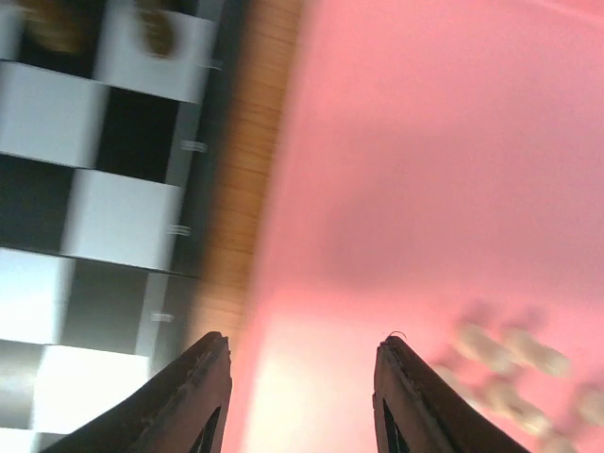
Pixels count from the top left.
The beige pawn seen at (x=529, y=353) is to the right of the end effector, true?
yes
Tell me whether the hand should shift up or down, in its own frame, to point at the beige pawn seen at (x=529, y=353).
Go down.
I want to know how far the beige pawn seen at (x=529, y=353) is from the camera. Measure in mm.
It's roughly 164 millimeters from the lens.
